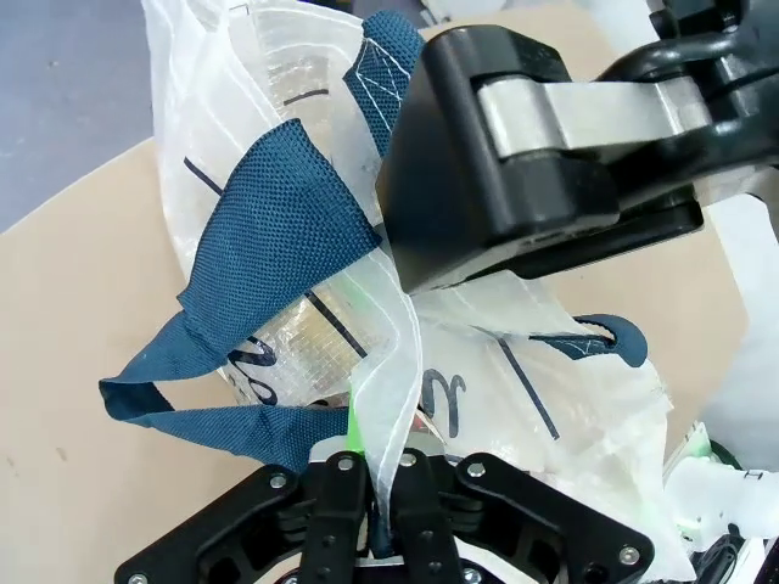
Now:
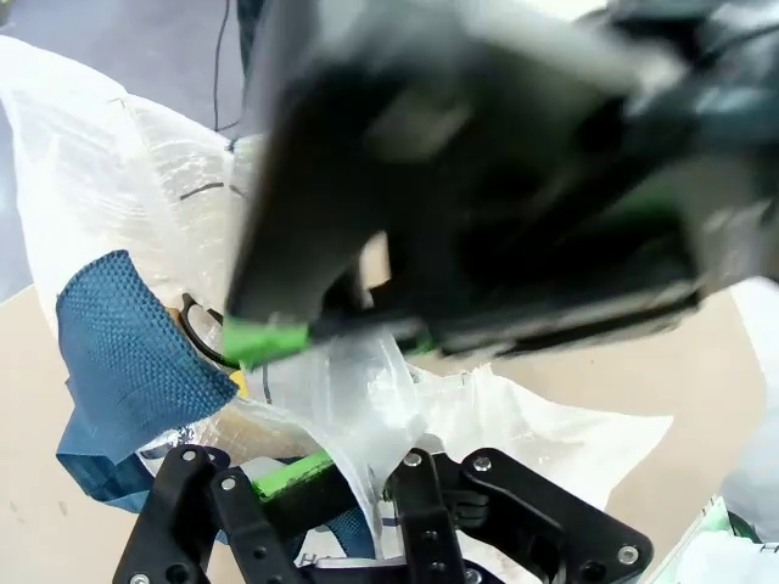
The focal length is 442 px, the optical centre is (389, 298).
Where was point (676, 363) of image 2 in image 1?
[659, 284]
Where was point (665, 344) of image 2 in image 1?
[649, 266]
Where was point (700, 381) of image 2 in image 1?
[683, 304]
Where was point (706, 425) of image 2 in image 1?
[690, 347]
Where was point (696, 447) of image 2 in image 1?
[681, 368]
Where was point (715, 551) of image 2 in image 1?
[699, 476]
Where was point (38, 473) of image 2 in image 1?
[32, 421]
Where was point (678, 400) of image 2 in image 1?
[663, 321]
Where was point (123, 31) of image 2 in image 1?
out of view
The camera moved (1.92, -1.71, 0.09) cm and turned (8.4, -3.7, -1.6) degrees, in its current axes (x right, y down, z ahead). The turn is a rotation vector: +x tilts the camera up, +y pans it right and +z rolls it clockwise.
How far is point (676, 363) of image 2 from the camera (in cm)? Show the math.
Match in image 1: (659, 284)
Lens distortion: too large to triangulate
Depth by eye ~ 45.0 cm
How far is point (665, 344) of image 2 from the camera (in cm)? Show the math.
Match in image 1: (649, 266)
Lens distortion: too large to triangulate
Depth by eye ~ 45.2 cm
